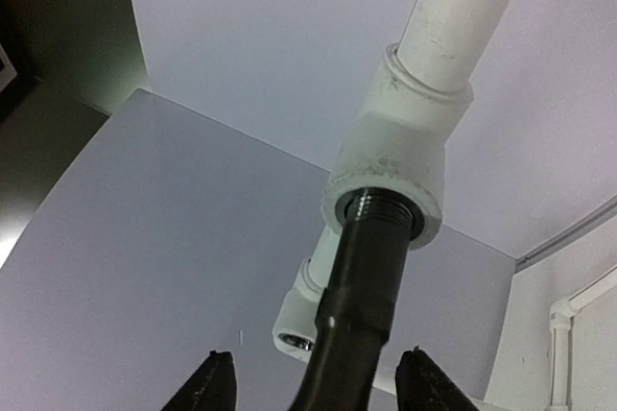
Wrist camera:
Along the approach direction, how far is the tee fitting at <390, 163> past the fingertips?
3.4 centimeters forward.

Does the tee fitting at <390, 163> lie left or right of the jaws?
Pretty sure it's right.

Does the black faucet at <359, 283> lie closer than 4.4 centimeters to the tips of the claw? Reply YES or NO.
YES

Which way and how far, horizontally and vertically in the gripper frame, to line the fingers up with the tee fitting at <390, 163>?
The gripper should go 2.0 centimeters right and 4.9 centimeters up.

